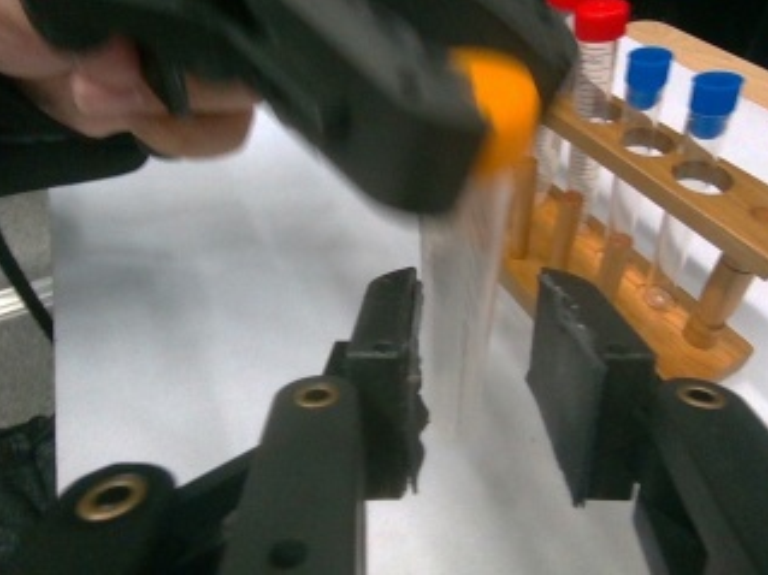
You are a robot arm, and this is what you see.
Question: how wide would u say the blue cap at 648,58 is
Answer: It measures about 0.014 meters.

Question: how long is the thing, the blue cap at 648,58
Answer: It comes to about 0.023 meters.

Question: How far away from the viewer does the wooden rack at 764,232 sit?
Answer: Estimated at 0.181 meters.

